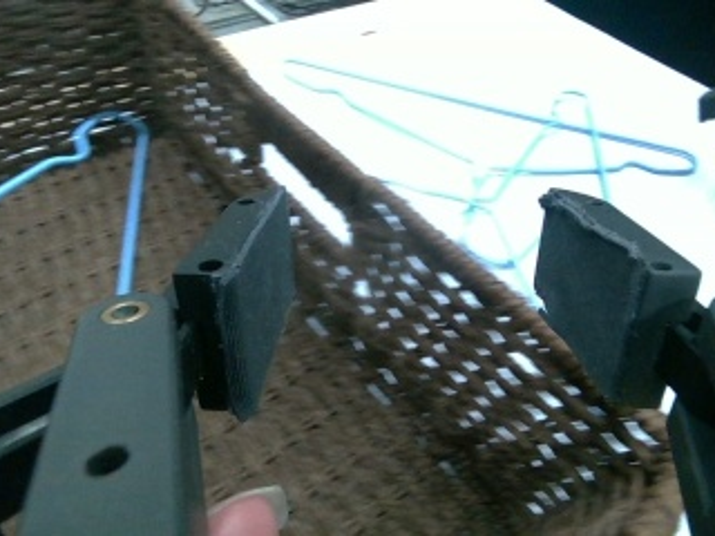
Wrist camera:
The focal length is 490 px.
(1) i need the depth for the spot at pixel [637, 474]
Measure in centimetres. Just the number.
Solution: 13.9
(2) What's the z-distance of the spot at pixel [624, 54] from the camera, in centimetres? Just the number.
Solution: 55.5
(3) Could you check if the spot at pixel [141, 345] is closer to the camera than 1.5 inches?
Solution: No
